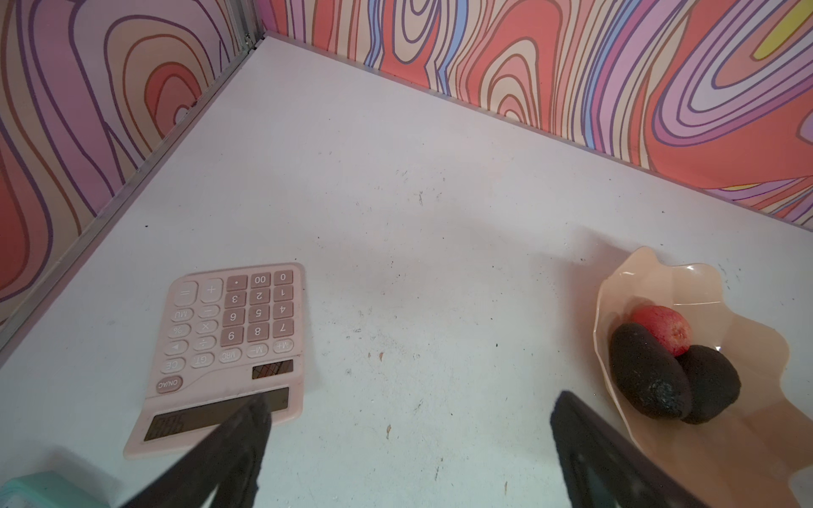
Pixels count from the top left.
the fruit bowl near 659,282 distance from fingertips:
42.1 cm
the red apple near 662,327 distance from fingertips:
36.9 cm
the pink calculator near 229,347 distance from fingertips:
22.6 cm
